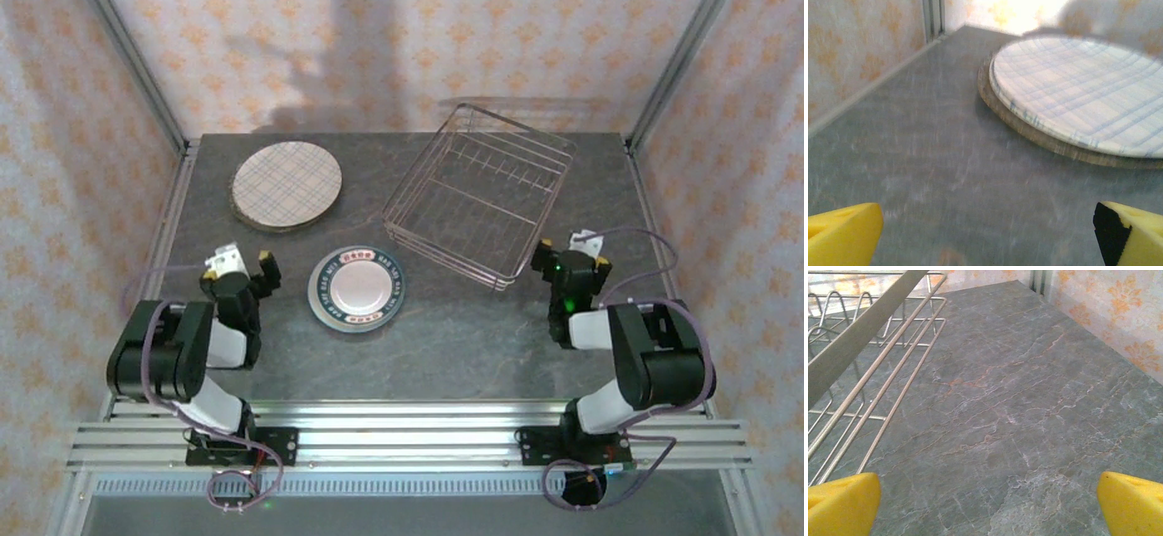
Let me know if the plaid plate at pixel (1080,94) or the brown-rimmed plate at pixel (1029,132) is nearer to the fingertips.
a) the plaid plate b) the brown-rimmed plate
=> b) the brown-rimmed plate
